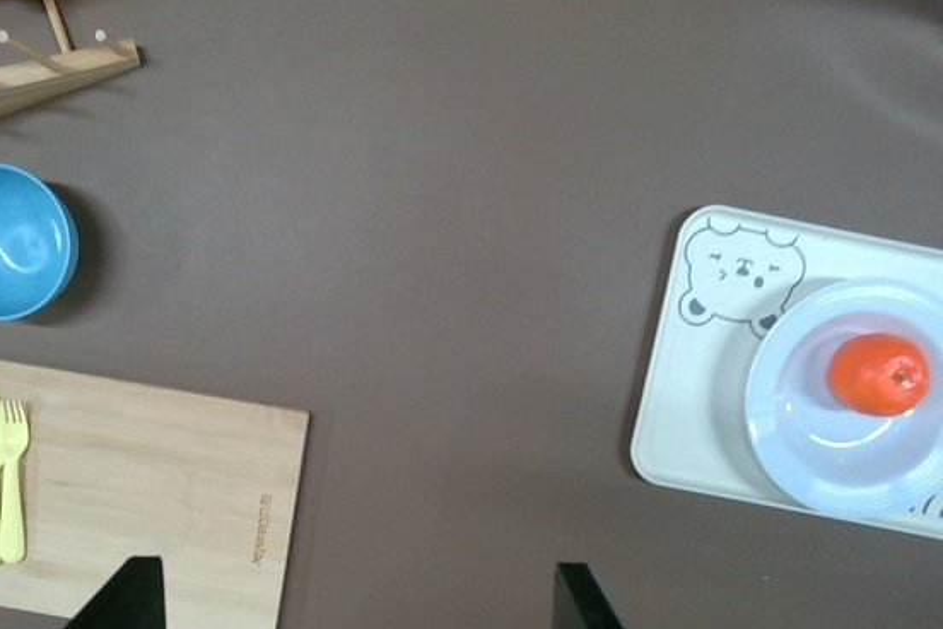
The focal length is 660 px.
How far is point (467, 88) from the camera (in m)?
0.611
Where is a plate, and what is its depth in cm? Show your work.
Pixel: (846, 462)
Opposite edges: (843, 282), (843, 517)
Size in pixels = 517 - 282 = 235 px
Actual size ≈ 22.3 cm
Distance = focal length × actual size / size in pixels = 660 × 22.3 / 235 = 62.6 cm
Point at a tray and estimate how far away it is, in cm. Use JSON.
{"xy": [743, 265], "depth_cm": 61.8}
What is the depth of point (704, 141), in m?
0.613
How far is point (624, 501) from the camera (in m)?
0.637
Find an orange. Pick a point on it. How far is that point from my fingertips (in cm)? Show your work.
Where the fingertips would meet: at (360, 599), depth ≈ 16.4 cm
Orange: at (880, 376), depth ≈ 56.2 cm
Forward = object depth - fingertip depth = 56.2 - 16.4 = 39.8 cm
Right of the fingertips ≈ 42.0 cm
Down from the fingertips ≈ -3.8 cm
Straight-line distance = √(forward² + right² + down²) = √(39.8² + 42.0² + (-3.8)²) = 58.0 cm
